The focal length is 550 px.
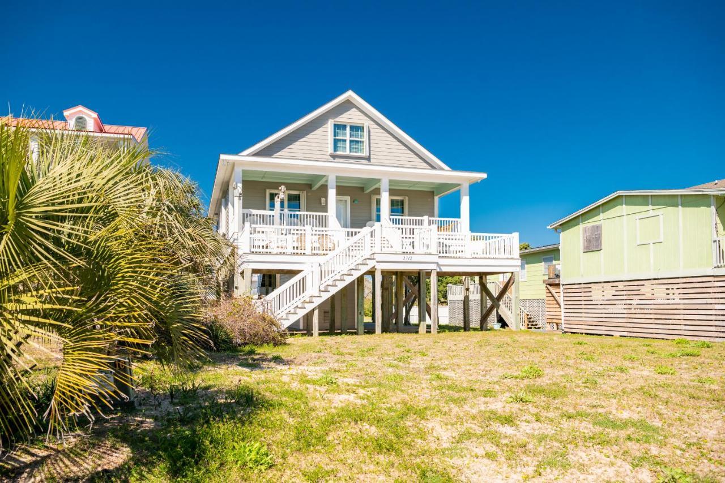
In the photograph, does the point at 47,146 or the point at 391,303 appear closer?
the point at 47,146

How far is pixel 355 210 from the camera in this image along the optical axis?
2328 cm

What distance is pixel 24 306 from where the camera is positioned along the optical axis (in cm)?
398

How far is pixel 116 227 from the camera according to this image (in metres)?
5.00

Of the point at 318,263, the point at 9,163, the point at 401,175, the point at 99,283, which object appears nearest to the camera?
the point at 9,163

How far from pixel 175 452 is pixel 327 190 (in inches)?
643

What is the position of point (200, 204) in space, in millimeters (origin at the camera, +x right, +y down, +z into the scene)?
(-4206, -962, 14367)

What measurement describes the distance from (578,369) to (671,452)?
4.57 metres

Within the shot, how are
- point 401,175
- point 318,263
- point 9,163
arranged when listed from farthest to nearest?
point 401,175 > point 318,263 > point 9,163

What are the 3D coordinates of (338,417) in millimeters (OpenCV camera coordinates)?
(-313, 2340, 7375)

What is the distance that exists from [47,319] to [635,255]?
21766mm

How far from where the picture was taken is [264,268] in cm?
1830

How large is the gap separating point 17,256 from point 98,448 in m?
2.95

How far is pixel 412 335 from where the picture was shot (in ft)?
58.9

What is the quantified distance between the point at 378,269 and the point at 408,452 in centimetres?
1200

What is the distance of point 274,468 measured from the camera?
238 inches

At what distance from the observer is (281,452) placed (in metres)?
6.36

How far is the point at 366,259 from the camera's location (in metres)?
18.3

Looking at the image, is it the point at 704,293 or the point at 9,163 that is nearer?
the point at 9,163

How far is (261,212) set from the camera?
61.9 feet

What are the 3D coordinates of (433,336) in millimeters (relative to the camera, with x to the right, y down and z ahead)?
(2250, 3045, 17688)

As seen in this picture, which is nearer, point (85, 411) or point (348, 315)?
point (85, 411)

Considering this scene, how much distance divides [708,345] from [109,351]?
16.2 m
